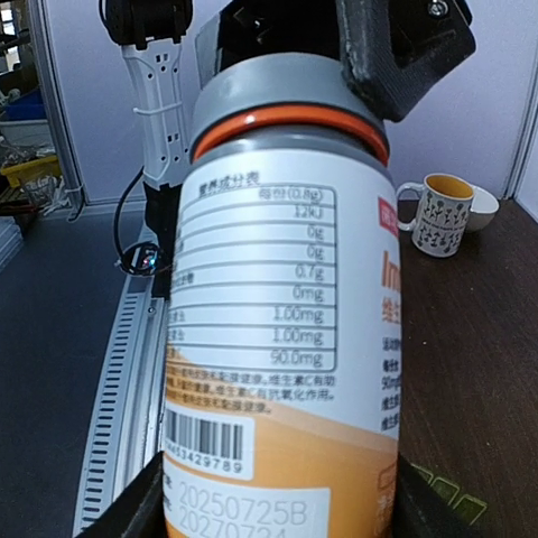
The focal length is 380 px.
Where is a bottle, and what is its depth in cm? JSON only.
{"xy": [281, 417], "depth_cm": 5.8}
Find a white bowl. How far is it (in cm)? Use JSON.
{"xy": [483, 210], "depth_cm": 62.5}
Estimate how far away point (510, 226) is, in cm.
68.5
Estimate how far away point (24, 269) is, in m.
0.59
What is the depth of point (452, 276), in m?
0.57
